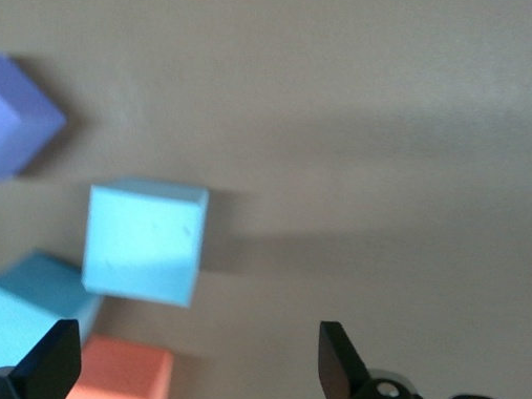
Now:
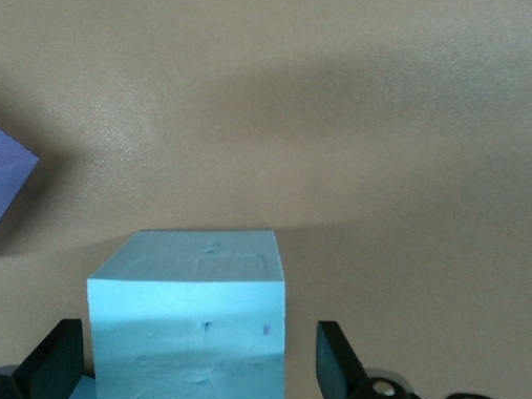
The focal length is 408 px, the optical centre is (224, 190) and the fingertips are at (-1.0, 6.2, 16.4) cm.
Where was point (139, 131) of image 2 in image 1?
[133, 113]
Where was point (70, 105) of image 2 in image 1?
[93, 89]
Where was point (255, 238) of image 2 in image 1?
[194, 189]
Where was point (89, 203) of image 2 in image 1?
[94, 152]
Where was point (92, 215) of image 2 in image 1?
[95, 160]
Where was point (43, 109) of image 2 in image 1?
[75, 88]
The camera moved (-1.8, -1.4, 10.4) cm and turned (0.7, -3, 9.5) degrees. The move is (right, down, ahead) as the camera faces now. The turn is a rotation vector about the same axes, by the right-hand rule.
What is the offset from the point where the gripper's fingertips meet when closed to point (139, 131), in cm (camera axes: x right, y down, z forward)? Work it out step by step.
Same point in image 1: (133, 113)
Lens distortion: small
With the camera's turn undone = (133, 113) rotated by (-0.7, 3, -9.5) degrees = (144, 133)
Disparity in x = 144 - 139 = 5 px, too small to triangulate
Depth by eye ≈ 17.5 cm
Right of the camera = (x - centre x) · depth / focal length = (139 - 224) · 17.5 / 408 = -3.6 cm
Down from the camera = (y - centre y) · depth / focal length = (131 - 190) · 17.5 / 408 = -2.5 cm
Offset = (right, down, depth) - fingertips = (-3.6, -2.5, 17.5) - (-1.0, 6.2, 16.4) = (-2.6, -8.7, 1.1) cm
If I closed now, would that point be between the fingertips? no
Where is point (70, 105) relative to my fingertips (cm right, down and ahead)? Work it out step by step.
Same point in image 1: (93, 89)
Lens distortion: small
With the camera's turn undone = (93, 89) rotated by (-0.7, 3, -9.5) degrees = (102, 117)
Disparity in x = 102 - 70 = 32 px
Pixels from centre = 102 - 224 = -122 px
Depth = (focal length · move right - pixels from centre · move ahead) / disparity = (408 · (-1.8) - (-122) · 10.4) / 32 = (-734.4 - (-1268.8)) / 32 = 534.4 / 32 = 16.7 cm
Right of the camera = (x - centre x) · depth / focal length = (70 - 224) · 16.7 / 408 = -6.3 cm
Down from the camera = (y - centre y) · depth / focal length = (105 - 190) · 16.7 / 408 = -3.5 cm
Offset = (right, down, depth) - fingertips = (-6.3, -3.5, 16.7) - (-1.0, 6.2, 16.4) = (-5.3, -9.7, 0.3) cm
If I closed now, would that point be between the fingertips? no
